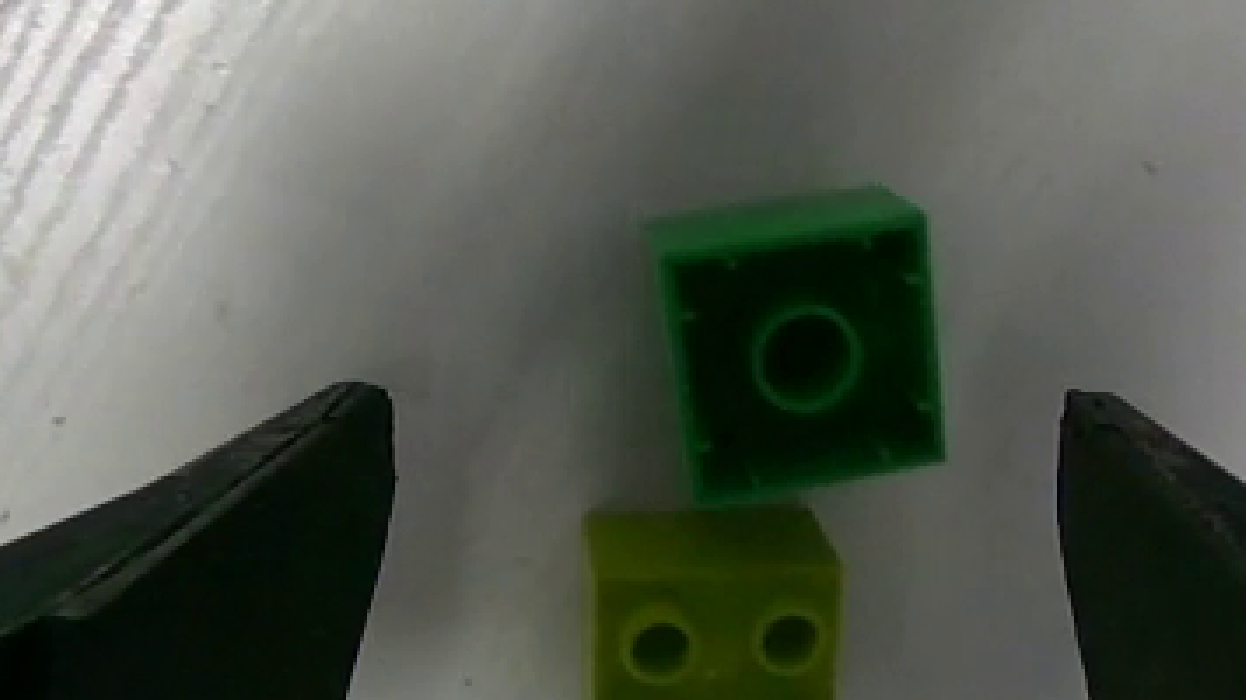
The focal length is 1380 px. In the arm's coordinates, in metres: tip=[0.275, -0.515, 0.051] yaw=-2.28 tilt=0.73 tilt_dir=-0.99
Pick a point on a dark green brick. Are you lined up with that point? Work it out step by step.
Dark green brick: pixel (796, 344)
Going straight down, the gripper lands at: (699, 391)
Offset right in the picture: about 0.012 m
Offset up in the picture: about 0.005 m
Picture right, in the arm's axes = (cos(yaw), sin(yaw)) = (cos(-2.28), sin(-2.28)) = (-0.651, -0.759)
Picture up, in the arm's axes = (-sin(yaw), cos(yaw)) = (0.759, -0.651)
Move = offset right * picture right + offset up * picture up = 0.012 * (-0.651, -0.759) + 0.005 * (0.759, -0.651) = (-0.004, -0.012) m
Goal = tip + move = (0.275, -0.515) + (-0.004, -0.012) = (0.271, -0.527) m
Length of the move = sqrt((-0.004)^2 + (-0.012)^2) = 0.013 m
Lined up (within 0.02 m)? 0.013 < 0.02, so yes
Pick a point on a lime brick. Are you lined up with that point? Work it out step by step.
Lime brick: pixel (712, 645)
Going straight down, the gripper lands at: (699, 391)
Offset right in the picture: about 0.002 m
Offset up in the picture: about -0.033 m
Picture right, in the arm's axes = (cos(yaw), sin(yaw)) = (cos(-2.28), sin(-2.28)) = (-0.651, -0.759)
Picture up, in the arm's axes = (-sin(yaw), cos(yaw)) = (0.759, -0.651)
Move = offset right * picture right + offset up * picture up = 0.002 * (-0.651, -0.759) + (-0.033) * (0.759, -0.651) = (-0.026, 0.020) m
Goal = tip + move = (0.275, -0.515) + (-0.026, 0.020) = (0.249, -0.495) m
Length of the move = sqrt((-0.026)^2 + 0.020^2) = 0.033 m
Lined up (within 0.02 m)? 0.033 >= 0.02, so no
